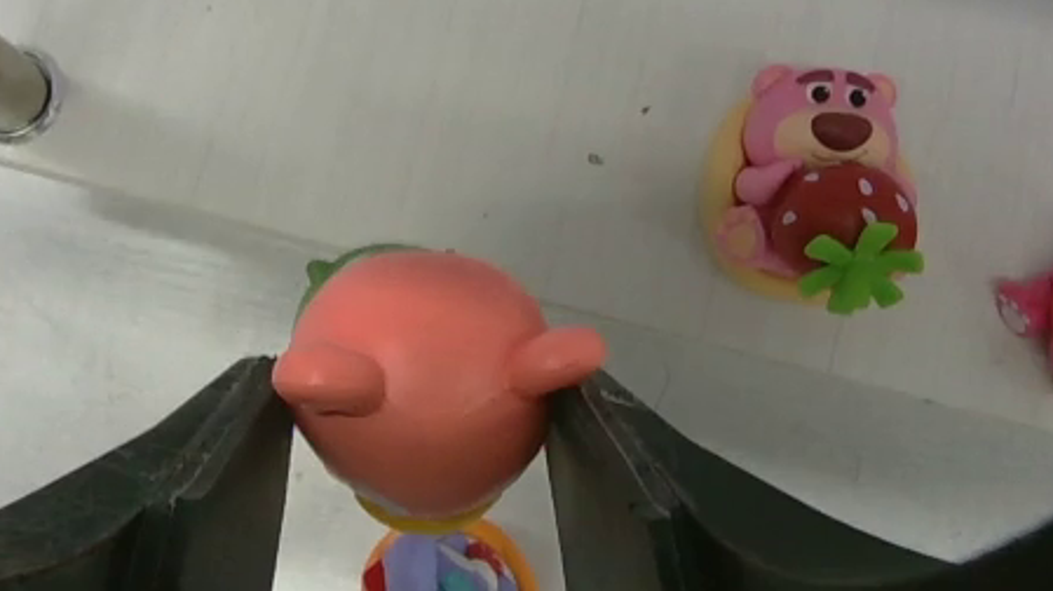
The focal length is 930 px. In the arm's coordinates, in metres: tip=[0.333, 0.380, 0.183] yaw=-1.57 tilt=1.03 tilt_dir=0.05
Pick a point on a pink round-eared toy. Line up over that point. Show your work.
Pink round-eared toy: pixel (418, 367)
Going straight down, the gripper lands at: (404, 333)
Error right in the image ≈ 0.005 m
Error up in the image ≈ -0.006 m
Image right, in the arm's axes = (cos(yaw), sin(yaw)) = (cos(-1.57), sin(-1.57)) = (0.001, -1.000)
Image up, in the arm's axes = (-sin(yaw), cos(yaw)) = (1.000, 0.001)
Move = error right × image right + error up × image up = 0.005 × (0.001, -1.000) + (-0.006) × (1.000, 0.001) = (-0.006, -0.005) m
Goal = tip + move = (0.333, 0.380) + (-0.006, -0.005) = (0.327, 0.375) m
Distance to move = √((-0.006)² + (-0.005)²) = 0.008 m
Lined up before moving (within 0.02 m)? 0.008 < 0.02, so yes
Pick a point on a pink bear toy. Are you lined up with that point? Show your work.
Pink bear toy: pixel (814, 116)
Going straight down, the gripper lands at: (404, 333)
Error right in the image ≈ 0.093 m
Error up in the image ≈ 0.055 m
Image right, in the arm's axes = (cos(yaw), sin(yaw)) = (cos(-1.57), sin(-1.57)) = (0.001, -1.000)
Image up, in the arm's axes = (-sin(yaw), cos(yaw)) = (1.000, 0.001)
Move = error right × image right + error up × image up = 0.093 × (0.001, -1.000) + 0.055 × (1.000, 0.001) = (0.055, -0.093) m
Goal = tip + move = (0.333, 0.380) + (0.055, -0.093) = (0.388, 0.287) m
Distance to move = √(0.055² + (-0.093)²) = 0.108 m
Lined up (within 0.02 m)? 0.108 ≥ 0.02, so no
